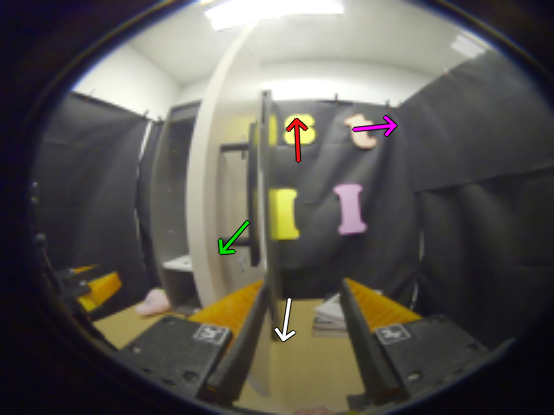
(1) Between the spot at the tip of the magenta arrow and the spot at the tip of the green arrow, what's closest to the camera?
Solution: The spot at the tip of the green arrow.
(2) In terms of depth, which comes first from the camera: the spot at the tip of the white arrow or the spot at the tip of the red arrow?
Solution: The spot at the tip of the white arrow.
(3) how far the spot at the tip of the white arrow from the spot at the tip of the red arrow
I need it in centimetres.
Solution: 129.7 cm.
